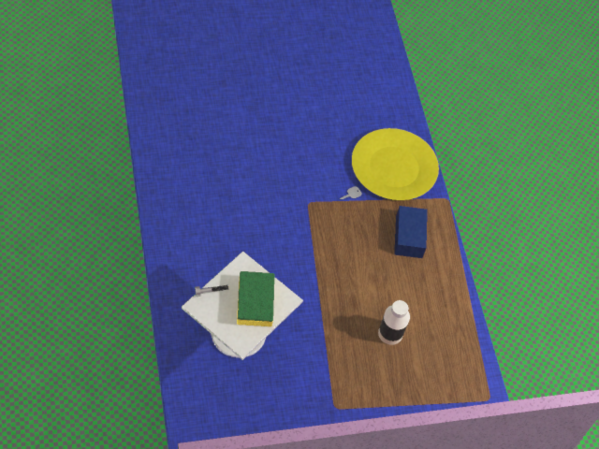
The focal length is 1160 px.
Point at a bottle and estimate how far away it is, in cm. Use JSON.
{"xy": [394, 323], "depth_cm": 216.4}
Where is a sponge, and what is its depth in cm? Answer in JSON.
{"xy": [255, 298], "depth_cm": 208.4}
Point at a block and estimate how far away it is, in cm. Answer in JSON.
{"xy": [411, 232], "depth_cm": 232.5}
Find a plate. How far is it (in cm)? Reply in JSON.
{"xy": [395, 164], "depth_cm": 245.8}
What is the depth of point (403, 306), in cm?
215.5
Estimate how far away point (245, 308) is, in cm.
207.1
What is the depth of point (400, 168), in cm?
245.3
